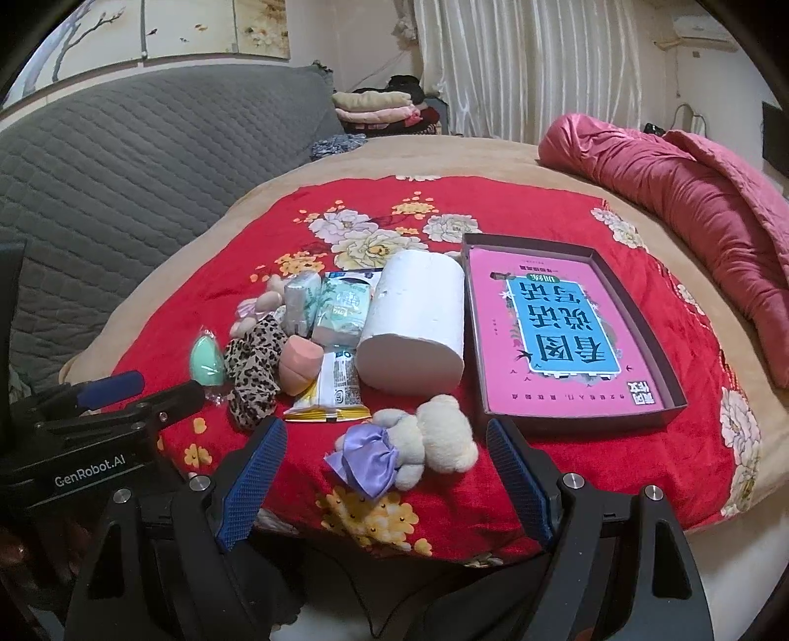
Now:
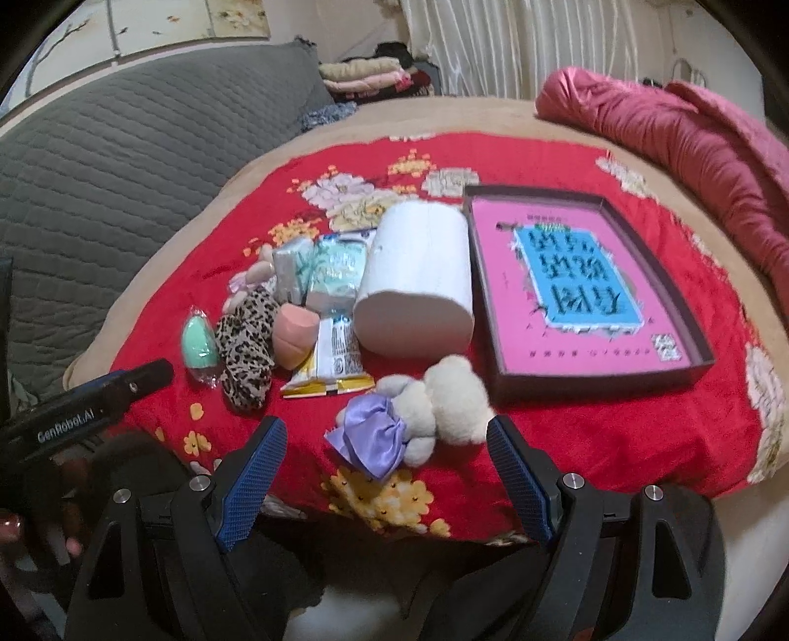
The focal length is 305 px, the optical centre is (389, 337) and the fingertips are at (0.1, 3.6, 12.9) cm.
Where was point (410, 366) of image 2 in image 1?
[405, 402]
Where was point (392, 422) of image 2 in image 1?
[387, 450]
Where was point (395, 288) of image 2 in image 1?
[396, 332]
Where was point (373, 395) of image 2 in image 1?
[369, 425]
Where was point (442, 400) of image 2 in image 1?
[432, 433]
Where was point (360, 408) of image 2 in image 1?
[358, 435]
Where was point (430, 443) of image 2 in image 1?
[419, 470]
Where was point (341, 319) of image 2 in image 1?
[344, 354]
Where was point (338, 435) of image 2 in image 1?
[337, 458]
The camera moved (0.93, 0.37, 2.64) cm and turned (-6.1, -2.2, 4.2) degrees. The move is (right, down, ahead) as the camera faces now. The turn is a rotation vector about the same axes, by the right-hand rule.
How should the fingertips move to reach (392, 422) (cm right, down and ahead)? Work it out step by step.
Same point in image 1: (387, 450)
Lens distortion: small
Without the rotation = (387, 450) rotated by (6.1, 2.2, -4.2) degrees = (405, 414)
Shift in x = 405 - 392 = 13 px
Pixels from centre = 405 - 389 = 16 px
Depth = (focal length * move right - pixels from centre * move ahead) / shift = (305 * 0.93 - 16 * 2.64) / 13 = (283.65 - 42.24) / 13 = 241.41 / 13 = 18.6 cm
Right of the camera ~ 0.2 cm
Down from the camera ~ 5.4 cm
From the fingertips = (right, down, depth) - fingertips = (0.2, 5.4, 18.6) - (0.1, 3.6, 12.9) = (0.1, 1.8, 5.7) cm
Between the fingers? no
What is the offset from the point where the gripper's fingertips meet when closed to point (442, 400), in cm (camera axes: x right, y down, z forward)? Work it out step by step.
Same point in image 1: (432, 433)
Lens distortion: small
Without the rotation = (432, 433) rotated by (6.1, 2.2, -4.2) degrees = (448, 395)
Shift in x = 448 - 442 = 6 px, too small to triangulate
Estimated depth ~ 18.1 cm
Right of the camera ~ 3.2 cm
Down from the camera ~ 3.9 cm
From the fingertips = (right, down, depth) - fingertips = (3.2, 3.9, 18.1) - (0.1, 3.6, 12.9) = (3.1, 0.3, 5.2) cm
Between the fingers? no
